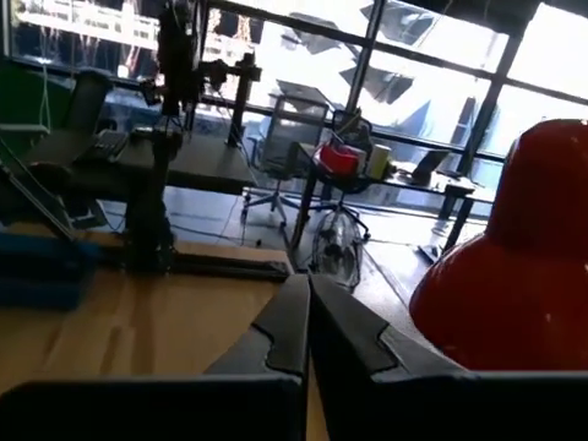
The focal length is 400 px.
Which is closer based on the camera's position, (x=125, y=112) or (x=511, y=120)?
(x=125, y=112)

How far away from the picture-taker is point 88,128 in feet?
5.81

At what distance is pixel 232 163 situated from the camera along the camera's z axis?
1.52m

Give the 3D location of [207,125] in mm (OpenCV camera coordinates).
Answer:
(-708, -774, 3203)

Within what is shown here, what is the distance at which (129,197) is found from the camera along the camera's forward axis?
1238 mm

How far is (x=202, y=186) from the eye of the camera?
4.354 ft

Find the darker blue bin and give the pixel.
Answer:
(15, 272)

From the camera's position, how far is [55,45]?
3.30 meters

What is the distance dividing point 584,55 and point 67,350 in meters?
5.20

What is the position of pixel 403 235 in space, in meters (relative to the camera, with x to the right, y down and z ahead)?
(1.155, 0.163, 4.265)

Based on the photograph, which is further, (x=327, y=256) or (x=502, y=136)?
(x=502, y=136)

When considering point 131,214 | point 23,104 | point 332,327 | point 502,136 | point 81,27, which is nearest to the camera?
point 332,327

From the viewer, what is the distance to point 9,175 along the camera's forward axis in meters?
0.82

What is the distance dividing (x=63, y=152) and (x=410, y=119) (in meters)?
3.56

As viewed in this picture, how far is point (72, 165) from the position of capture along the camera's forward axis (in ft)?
4.31

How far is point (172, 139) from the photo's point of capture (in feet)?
3.39

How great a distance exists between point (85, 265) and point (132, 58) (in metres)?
3.11

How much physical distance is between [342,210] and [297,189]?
1.666ft
